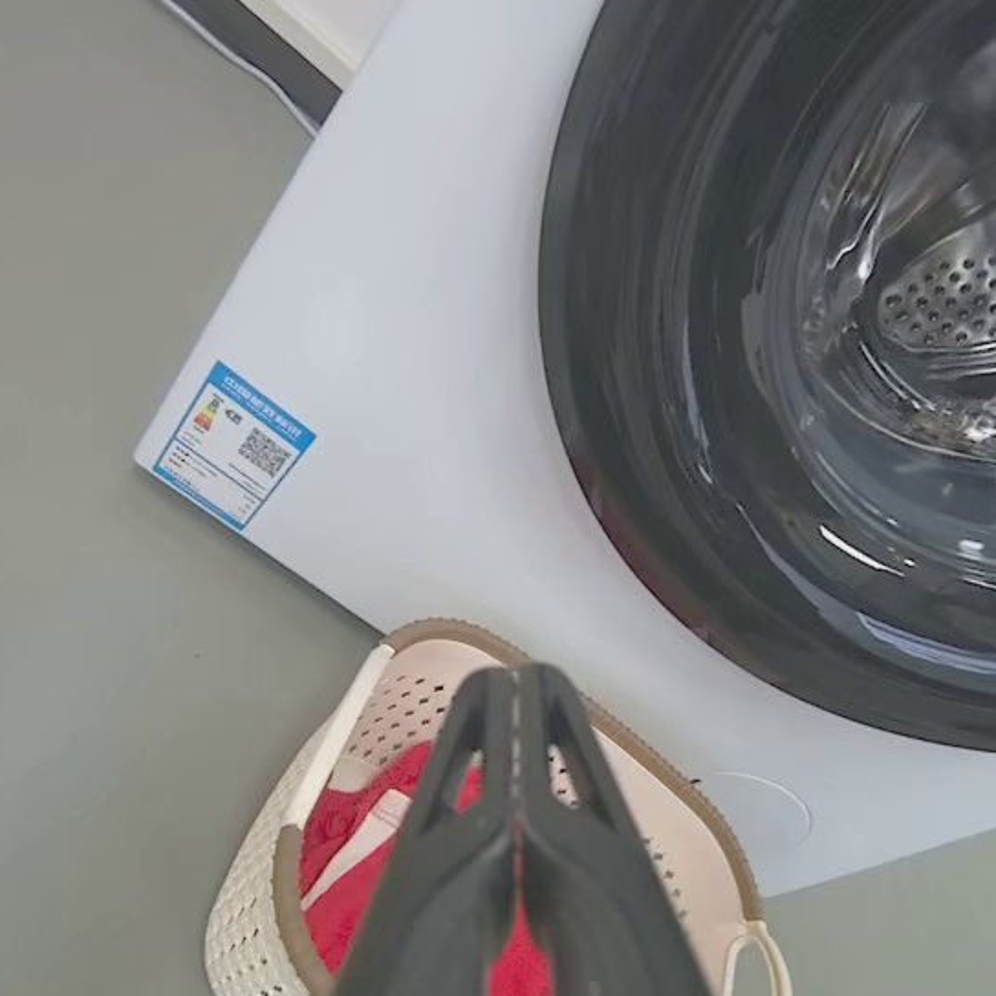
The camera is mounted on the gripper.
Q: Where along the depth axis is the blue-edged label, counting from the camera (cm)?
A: 54.6 cm
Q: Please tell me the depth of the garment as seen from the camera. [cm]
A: 52.8 cm
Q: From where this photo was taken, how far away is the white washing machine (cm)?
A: 42.4 cm
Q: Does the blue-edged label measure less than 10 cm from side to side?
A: Yes
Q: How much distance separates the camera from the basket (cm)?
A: 40.0 cm
